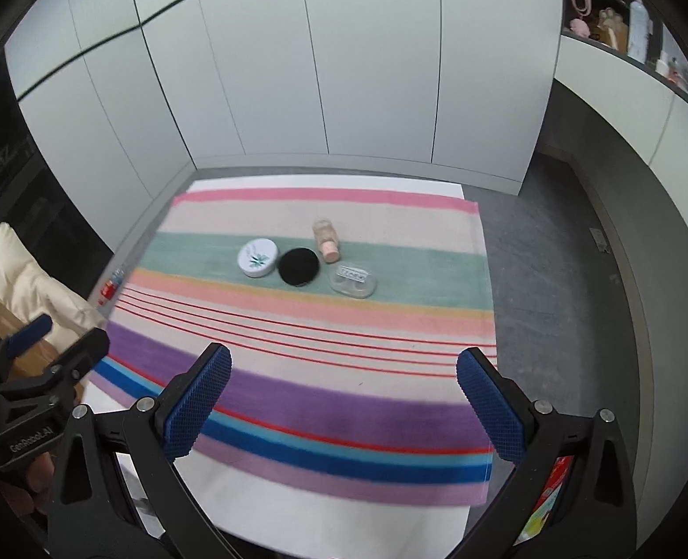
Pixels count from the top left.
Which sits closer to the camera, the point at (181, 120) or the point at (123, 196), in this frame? The point at (123, 196).
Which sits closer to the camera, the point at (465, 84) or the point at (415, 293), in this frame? The point at (415, 293).
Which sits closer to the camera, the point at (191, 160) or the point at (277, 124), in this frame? The point at (277, 124).
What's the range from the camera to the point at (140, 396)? About 258 mm.
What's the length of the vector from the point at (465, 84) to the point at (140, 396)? Just about 1203 mm.
